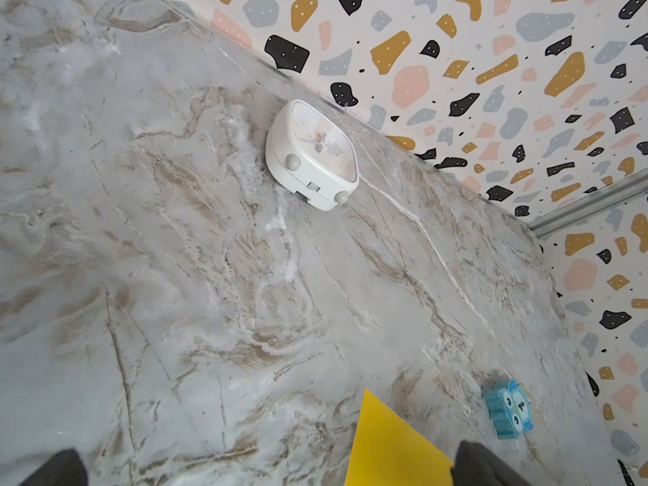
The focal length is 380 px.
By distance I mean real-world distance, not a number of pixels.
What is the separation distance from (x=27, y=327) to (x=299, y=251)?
21.7cm

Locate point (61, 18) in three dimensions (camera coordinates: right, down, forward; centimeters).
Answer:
(-20.5, -16.3, 27.2)

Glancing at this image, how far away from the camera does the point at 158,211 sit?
26.5 centimetres

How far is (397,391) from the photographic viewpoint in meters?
0.365

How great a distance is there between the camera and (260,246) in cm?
31.8

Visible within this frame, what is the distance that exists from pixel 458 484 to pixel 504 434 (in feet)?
1.342

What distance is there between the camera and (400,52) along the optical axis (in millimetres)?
495

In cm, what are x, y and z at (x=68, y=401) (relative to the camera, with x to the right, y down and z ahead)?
(-13.8, 8.0, 18.3)

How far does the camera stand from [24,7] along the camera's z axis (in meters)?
0.254

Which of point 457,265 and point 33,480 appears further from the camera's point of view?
point 457,265

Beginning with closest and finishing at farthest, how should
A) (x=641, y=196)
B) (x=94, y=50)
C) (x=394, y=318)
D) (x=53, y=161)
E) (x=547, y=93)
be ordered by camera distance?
(x=53, y=161) < (x=94, y=50) < (x=394, y=318) < (x=547, y=93) < (x=641, y=196)

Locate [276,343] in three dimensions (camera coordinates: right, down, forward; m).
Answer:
(-0.039, 0.074, 0.291)

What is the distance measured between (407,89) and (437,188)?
14.7 centimetres

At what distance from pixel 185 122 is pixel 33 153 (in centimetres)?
12.4

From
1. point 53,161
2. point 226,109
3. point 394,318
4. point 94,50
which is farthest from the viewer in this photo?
point 394,318

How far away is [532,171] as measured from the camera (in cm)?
73.2

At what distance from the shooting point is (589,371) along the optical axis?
76.1cm

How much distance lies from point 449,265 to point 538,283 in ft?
0.946

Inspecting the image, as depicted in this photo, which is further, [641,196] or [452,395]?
[641,196]

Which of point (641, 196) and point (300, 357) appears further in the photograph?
point (641, 196)

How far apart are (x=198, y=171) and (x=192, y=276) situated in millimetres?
89

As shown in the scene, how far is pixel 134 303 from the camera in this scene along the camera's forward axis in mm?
227

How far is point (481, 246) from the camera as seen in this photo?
625 millimetres
